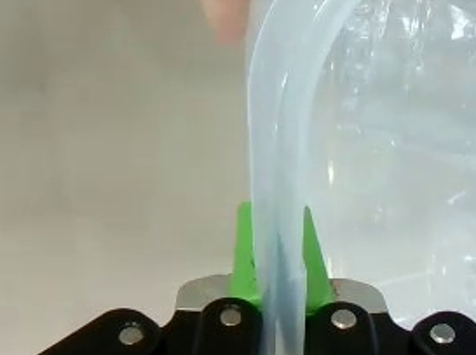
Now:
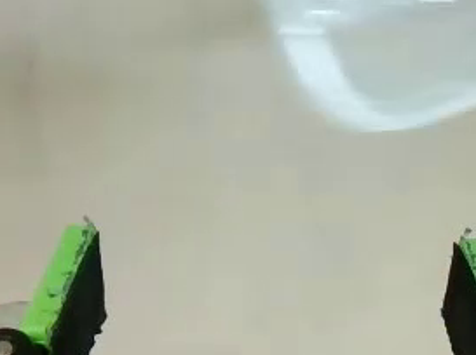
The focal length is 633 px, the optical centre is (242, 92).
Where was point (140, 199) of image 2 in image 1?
[186, 232]
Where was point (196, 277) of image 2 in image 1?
hidden
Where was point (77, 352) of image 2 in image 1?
on the gripper
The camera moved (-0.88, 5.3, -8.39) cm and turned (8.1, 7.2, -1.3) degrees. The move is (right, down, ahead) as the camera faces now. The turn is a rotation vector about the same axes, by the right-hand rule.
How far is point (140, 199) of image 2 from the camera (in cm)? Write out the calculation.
In image 1: (186, 232)
Lens distortion: small
With the camera's turn undone = (186, 232) rotated by (-8.1, -7.2, 1.3) degrees = (96, 331)
Parallax in y = 331 - 199 = 132 px
Pixels from centre = 331 - 92 = 239 px
Depth = (focal length * move down - pixels from centre * move ahead) / parallax = (633 * 5.3 - 239 * (-8.39)) / 132 = (3354.9 - (-2005.21)) / 132 = 5360.11 / 132 = 40.6 cm
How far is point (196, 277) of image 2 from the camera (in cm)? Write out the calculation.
In image 1: hidden, so can't triangulate
Depth by eye: about 43.0 cm
